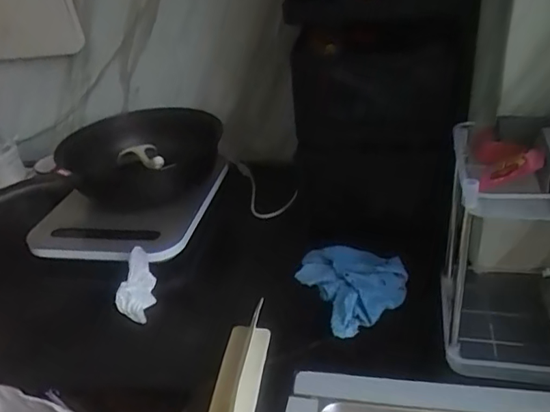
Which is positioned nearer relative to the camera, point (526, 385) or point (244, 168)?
point (526, 385)

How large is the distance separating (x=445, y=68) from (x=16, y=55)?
891mm

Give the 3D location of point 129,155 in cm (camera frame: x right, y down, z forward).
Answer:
(-29.0, -10.1, 103.8)

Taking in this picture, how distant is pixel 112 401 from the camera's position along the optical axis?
738 mm

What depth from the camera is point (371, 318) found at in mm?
721

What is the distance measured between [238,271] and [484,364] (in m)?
0.477

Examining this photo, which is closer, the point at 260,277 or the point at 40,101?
the point at 260,277

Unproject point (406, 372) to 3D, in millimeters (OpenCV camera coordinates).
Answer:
(164, 208, 644)

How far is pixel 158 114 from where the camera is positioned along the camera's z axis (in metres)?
1.033

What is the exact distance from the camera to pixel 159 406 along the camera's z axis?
0.717 m

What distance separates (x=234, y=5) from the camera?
3.083 ft

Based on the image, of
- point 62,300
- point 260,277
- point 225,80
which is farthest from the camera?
point 225,80

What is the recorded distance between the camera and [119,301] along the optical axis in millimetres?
782

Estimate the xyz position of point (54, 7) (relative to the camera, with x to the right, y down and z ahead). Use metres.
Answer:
(-0.441, -0.396, 1.044)

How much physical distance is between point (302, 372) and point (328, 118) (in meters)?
0.420

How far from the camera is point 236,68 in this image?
3.408ft

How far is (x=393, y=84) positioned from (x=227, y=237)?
0.413m

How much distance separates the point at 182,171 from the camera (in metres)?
0.962

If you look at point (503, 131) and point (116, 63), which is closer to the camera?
point (503, 131)

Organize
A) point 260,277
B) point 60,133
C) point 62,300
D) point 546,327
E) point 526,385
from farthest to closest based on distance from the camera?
point 60,133
point 260,277
point 62,300
point 546,327
point 526,385

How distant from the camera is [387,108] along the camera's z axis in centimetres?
81.4

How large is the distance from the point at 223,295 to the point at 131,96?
1.838 ft

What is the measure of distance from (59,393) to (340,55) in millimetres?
676
